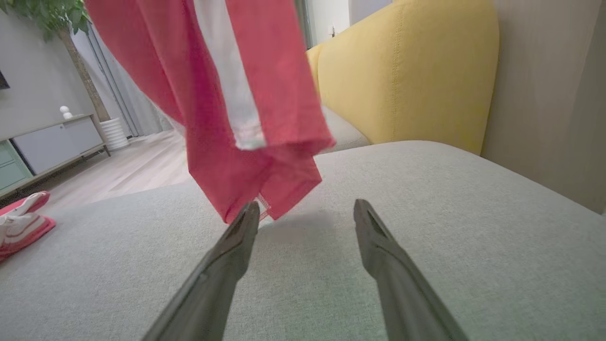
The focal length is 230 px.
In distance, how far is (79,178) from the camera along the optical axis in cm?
204.7

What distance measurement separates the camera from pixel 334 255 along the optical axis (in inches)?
9.32

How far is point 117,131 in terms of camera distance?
9.194ft

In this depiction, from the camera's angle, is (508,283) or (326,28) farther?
(326,28)

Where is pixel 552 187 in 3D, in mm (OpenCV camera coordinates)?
(604, -4, 538)

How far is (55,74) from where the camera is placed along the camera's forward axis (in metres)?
2.407

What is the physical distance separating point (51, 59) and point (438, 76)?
3.778 metres

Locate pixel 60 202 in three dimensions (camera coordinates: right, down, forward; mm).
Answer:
(-1718, 96, 1577)

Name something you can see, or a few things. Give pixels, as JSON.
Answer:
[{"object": "red garment", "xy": [264, 108]}]

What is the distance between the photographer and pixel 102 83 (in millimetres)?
3142

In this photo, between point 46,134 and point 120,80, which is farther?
point 120,80

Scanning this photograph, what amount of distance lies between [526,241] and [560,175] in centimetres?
48.9

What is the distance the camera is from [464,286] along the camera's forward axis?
0.194 metres

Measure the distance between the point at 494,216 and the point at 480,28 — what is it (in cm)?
54.0

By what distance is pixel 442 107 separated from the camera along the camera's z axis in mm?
606

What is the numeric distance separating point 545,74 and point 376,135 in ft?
1.303

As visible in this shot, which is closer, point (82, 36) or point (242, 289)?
point (242, 289)

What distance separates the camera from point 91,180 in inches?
76.15
